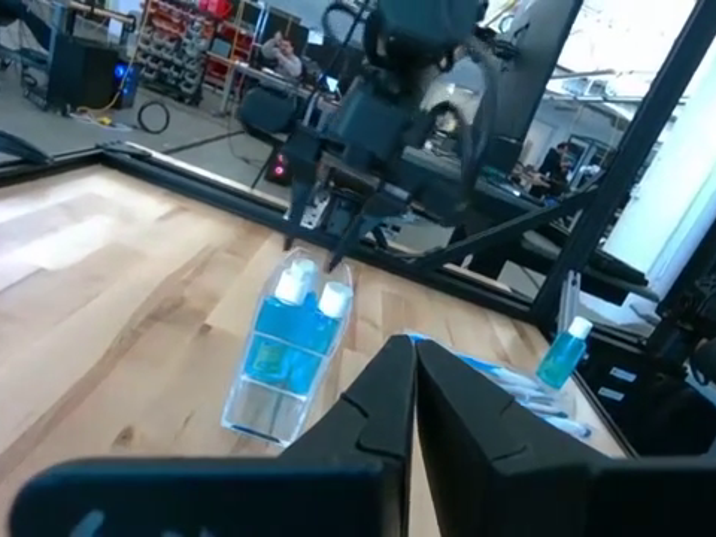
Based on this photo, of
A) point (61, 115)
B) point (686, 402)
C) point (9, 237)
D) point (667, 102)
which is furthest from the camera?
point (61, 115)

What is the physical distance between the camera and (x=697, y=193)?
132.90 inches

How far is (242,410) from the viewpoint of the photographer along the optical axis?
1.112ft

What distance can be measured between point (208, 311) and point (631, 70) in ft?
13.710

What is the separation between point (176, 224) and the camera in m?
0.612

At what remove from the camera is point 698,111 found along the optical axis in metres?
3.321

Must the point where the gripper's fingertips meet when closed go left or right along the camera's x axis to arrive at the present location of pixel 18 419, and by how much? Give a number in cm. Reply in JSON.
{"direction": "left", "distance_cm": 21.0}

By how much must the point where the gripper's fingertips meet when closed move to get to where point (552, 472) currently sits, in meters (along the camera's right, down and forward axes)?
(0.005, -0.001, -0.065)

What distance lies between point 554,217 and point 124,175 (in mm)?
643

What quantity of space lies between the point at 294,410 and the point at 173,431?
0.260ft

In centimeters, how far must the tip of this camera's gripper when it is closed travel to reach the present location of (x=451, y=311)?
60.0

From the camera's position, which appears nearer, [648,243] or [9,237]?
[9,237]

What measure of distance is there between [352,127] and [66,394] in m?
0.260

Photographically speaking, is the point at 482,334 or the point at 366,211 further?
the point at 482,334

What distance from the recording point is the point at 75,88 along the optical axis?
3342 millimetres

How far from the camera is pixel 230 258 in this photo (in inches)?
22.83

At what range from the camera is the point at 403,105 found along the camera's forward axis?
1.127 ft

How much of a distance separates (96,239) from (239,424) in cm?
28.6

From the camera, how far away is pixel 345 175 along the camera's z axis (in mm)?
370

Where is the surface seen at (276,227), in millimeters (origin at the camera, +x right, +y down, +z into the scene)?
(-120, -61, 719)

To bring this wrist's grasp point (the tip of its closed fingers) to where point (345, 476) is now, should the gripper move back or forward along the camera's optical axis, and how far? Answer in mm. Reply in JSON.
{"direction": "back", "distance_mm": 74}

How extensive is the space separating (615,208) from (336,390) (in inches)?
20.85

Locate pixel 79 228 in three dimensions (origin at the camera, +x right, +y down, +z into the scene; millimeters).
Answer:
(-291, -41, 510)

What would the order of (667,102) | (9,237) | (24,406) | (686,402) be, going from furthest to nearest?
(686,402)
(667,102)
(9,237)
(24,406)

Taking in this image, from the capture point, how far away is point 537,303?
76.7 cm

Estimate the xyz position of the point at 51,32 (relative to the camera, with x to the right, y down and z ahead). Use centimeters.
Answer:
(-204.9, -158.2, 326.1)

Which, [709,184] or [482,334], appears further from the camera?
[709,184]
